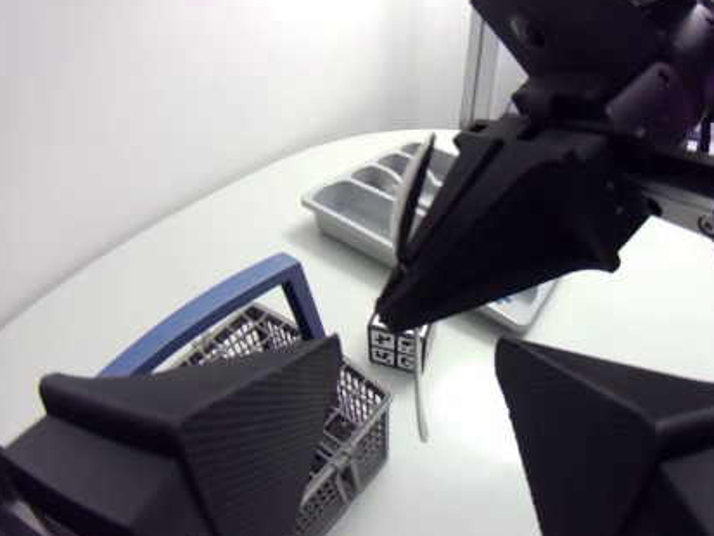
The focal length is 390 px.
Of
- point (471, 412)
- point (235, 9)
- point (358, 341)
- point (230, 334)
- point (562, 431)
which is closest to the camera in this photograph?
point (562, 431)

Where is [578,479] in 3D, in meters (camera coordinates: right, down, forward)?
(0.040, 0.041, 0.057)

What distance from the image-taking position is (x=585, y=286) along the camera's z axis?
47.8 cm

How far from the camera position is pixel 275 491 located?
69 mm

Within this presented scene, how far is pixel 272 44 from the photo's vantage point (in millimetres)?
660

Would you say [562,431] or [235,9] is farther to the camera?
[235,9]

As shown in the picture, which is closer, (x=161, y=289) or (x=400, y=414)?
(x=400, y=414)

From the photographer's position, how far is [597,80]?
0.324 feet

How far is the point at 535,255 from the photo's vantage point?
0.386 ft

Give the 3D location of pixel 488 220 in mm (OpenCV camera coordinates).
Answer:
(38, -14, 109)

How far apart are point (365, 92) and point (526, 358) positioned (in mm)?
935

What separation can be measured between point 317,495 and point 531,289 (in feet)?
1.181

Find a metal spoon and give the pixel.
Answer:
(420, 419)

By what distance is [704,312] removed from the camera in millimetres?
411

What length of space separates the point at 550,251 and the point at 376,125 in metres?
0.948

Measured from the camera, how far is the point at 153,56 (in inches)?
19.93

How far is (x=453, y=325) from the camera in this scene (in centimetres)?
44.7
